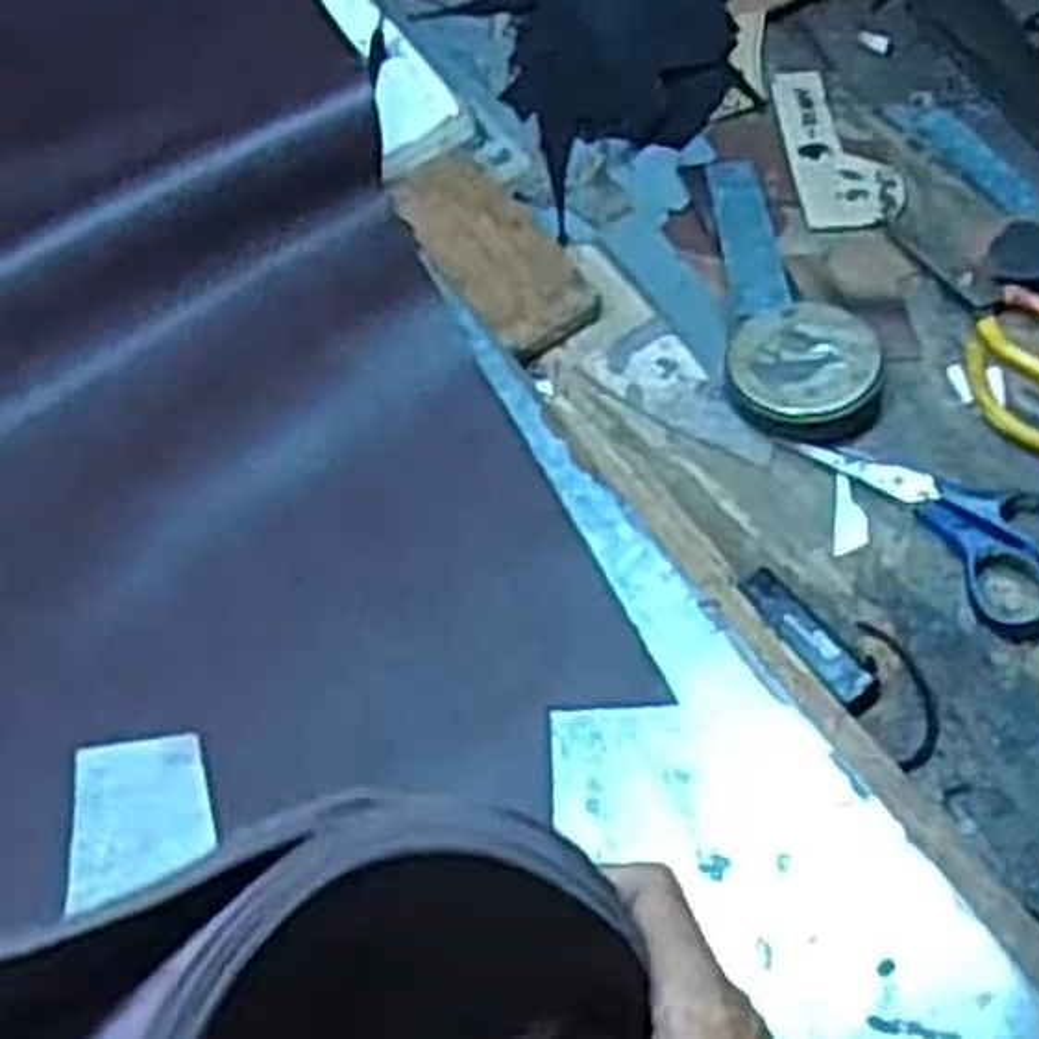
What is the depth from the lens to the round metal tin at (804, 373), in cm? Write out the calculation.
Edge pixels: (724, 372), (883, 372)
Physical span across the line of sight ~ 7.9 cm
Apparent span = 883 - 724 = 159 px
Focal length ~ 1460 px
Distance from the camera = focal length * physical span / apparent span = 1460 * 7.9 / 159 = 72.5 cm
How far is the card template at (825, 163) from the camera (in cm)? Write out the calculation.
Edge pixels: (815, 70), (862, 229)
Physical span across the line of sight ~ 9.4 cm
Apparent span = sqrt((862 - 815)**2 + (229 - 70)**2) = 166 px
Distance from the camera = focal length * physical span / apparent span = 1460 * 9.4 / 166 = 82.7 cm
